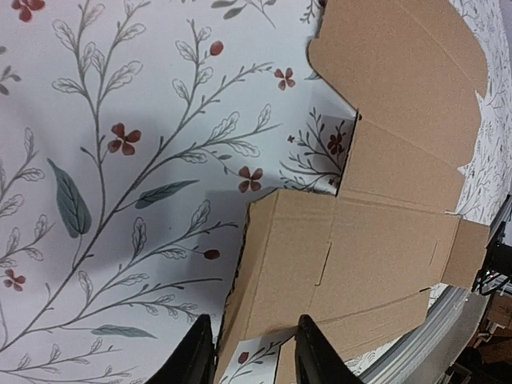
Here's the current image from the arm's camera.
> distance from camera to the box at (354, 259)?
[A] 417mm
[B] 119mm
[C] 181mm
[D] 274mm
C
> What is the lateral distance, with direction, from the gripper tips to the box at (354, 259)?
[A] left: 71mm
[B] right: 71mm
B
